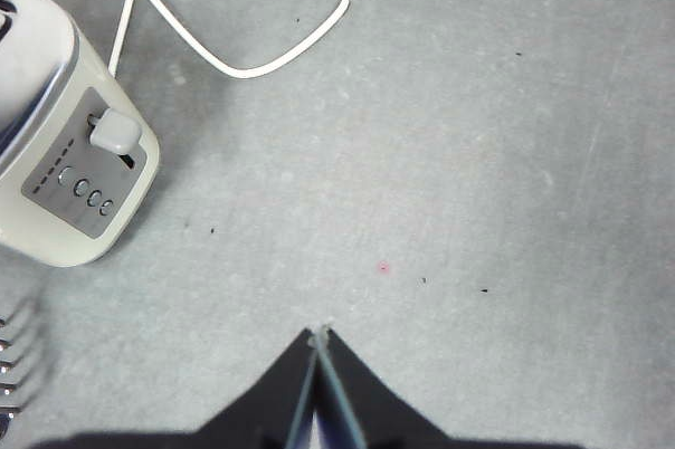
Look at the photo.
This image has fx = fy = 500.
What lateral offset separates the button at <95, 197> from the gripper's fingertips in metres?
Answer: left by 0.169
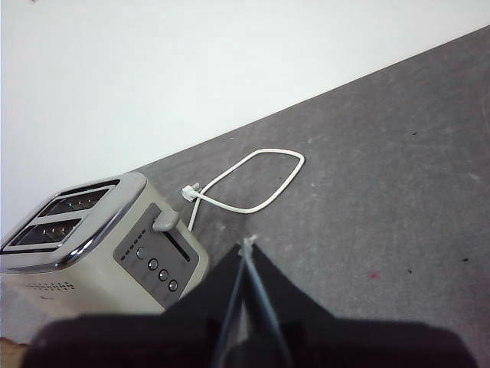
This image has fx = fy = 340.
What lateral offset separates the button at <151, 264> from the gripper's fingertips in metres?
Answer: left by 0.113
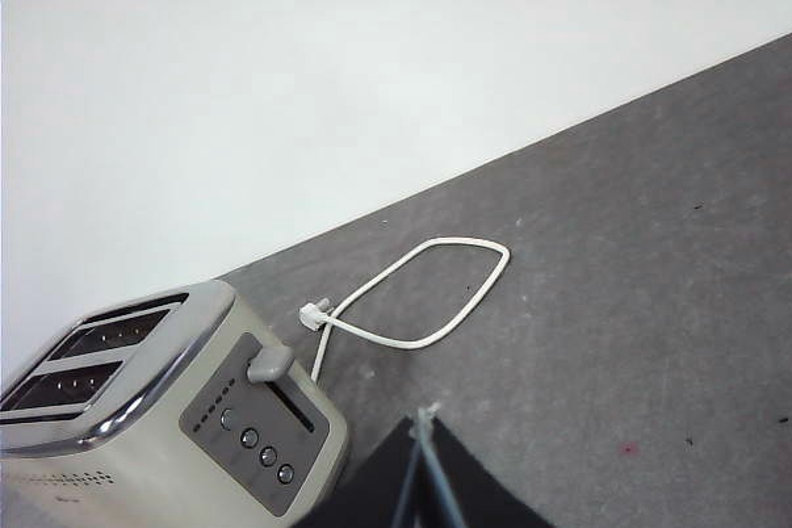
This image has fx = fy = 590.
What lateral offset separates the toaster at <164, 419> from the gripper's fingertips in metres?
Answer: left by 0.157
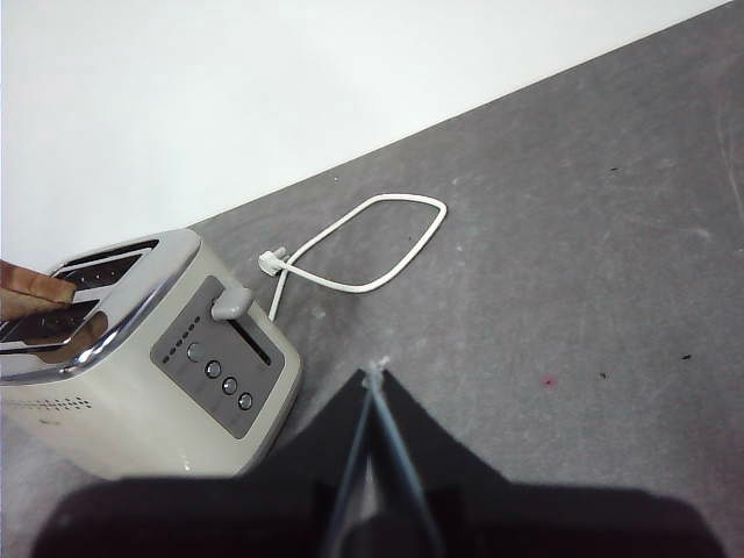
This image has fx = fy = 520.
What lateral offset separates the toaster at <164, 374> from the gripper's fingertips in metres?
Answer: left by 0.149
